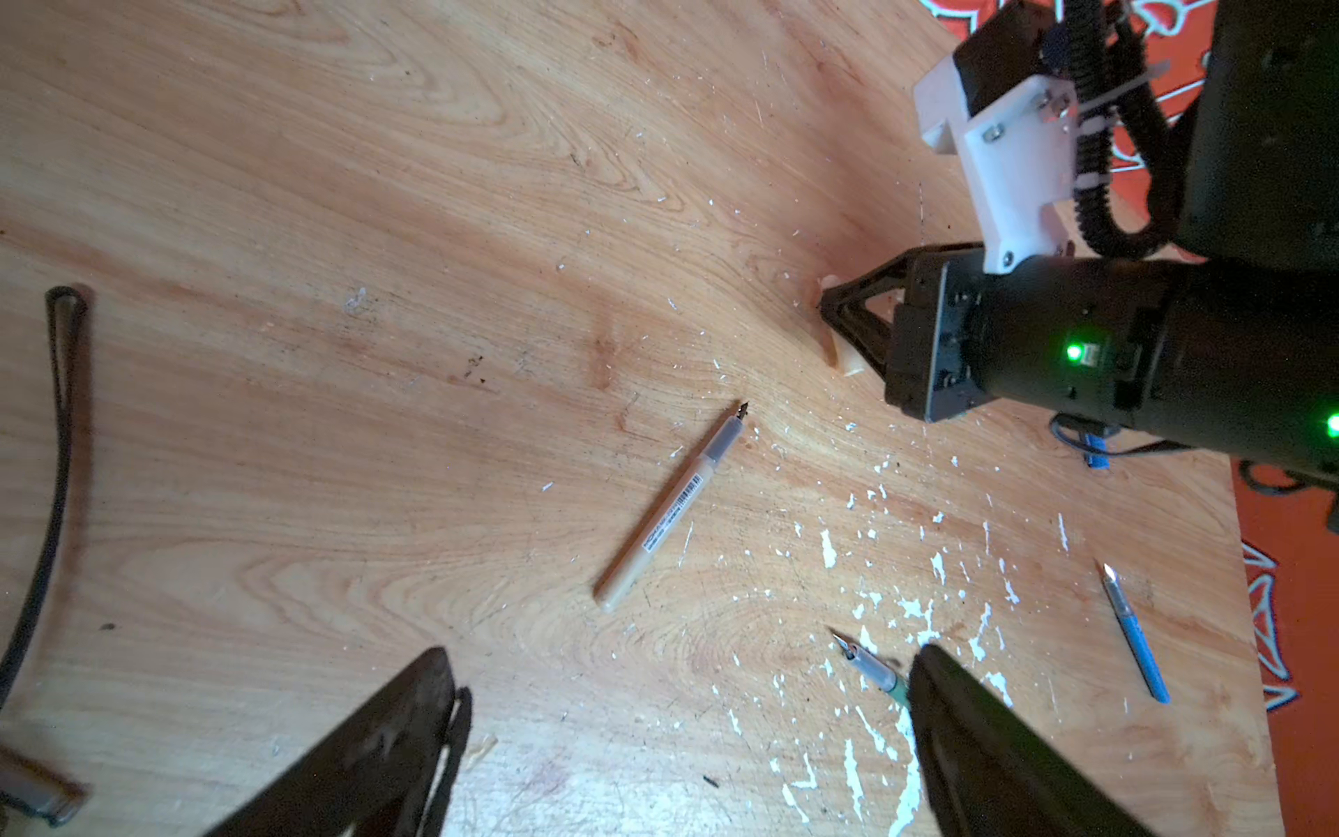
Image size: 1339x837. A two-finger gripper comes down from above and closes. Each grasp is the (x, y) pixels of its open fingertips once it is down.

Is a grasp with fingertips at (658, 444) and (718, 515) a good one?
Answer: Yes

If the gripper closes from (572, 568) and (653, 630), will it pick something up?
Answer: No

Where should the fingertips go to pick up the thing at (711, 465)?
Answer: [[660, 466], [704, 511]]

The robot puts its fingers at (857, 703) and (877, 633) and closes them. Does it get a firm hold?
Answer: Yes

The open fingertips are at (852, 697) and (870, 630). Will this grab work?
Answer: Yes

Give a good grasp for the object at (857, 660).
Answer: [[851, 691], [870, 634]]

